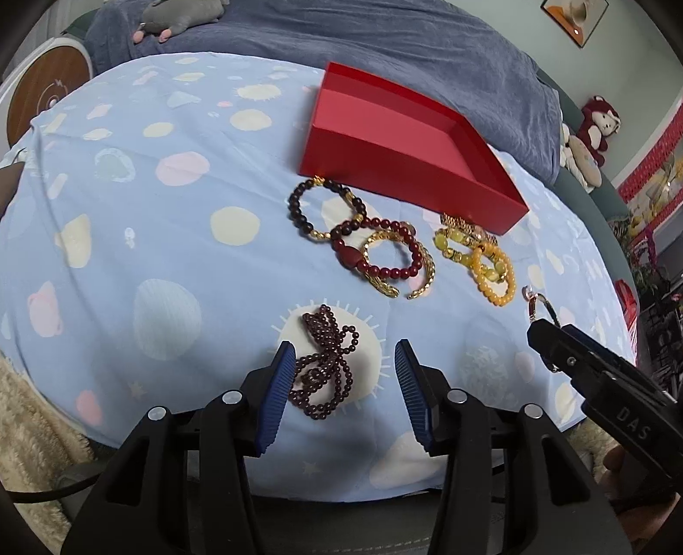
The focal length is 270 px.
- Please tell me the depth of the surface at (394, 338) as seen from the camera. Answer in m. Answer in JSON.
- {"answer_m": 0.162}
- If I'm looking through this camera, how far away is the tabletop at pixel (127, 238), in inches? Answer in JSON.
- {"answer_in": 5.2}
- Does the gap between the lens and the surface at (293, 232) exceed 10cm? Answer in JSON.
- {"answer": true}
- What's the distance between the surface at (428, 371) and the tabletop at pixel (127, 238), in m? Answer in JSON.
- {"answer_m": 0.189}
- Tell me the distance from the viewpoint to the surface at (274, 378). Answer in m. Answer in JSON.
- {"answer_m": 0.087}
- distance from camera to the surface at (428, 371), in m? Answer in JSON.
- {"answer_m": 0.091}
